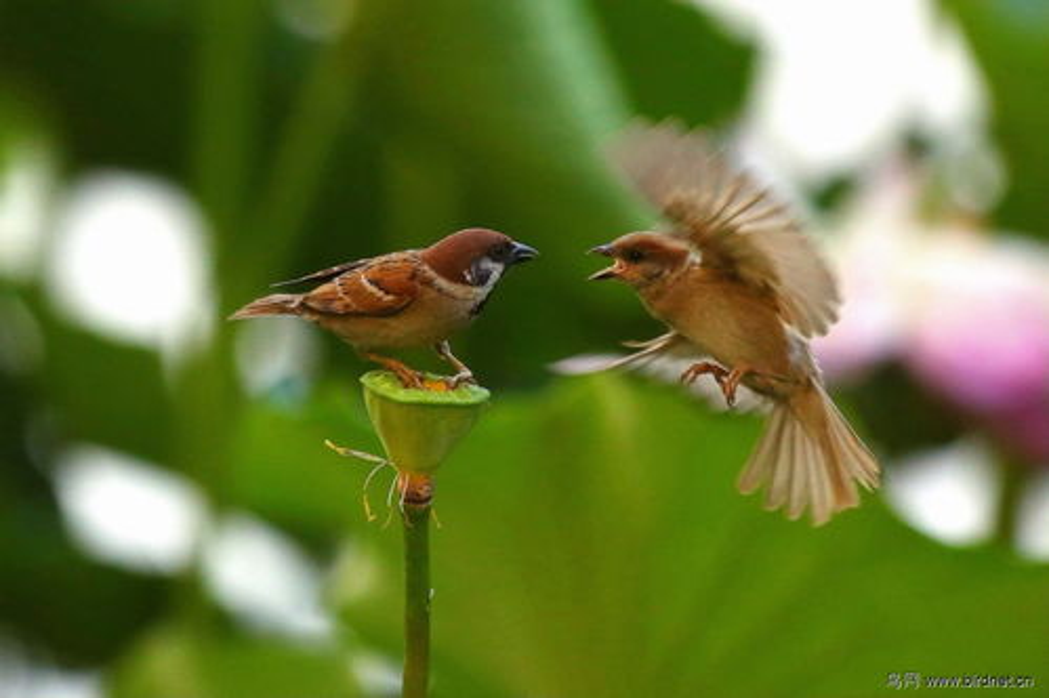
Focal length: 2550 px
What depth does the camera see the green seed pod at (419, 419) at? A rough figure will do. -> Somewhere near 109 cm.
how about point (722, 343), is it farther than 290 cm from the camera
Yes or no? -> no
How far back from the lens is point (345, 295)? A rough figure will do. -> Looks like 118 cm.
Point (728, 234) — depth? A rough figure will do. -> About 115 cm from the camera.
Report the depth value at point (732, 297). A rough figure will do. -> Depth: 117 cm.
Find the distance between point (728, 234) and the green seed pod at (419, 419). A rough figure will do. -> About 17 cm, straight-line.
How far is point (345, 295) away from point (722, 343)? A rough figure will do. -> The distance is about 18 cm.
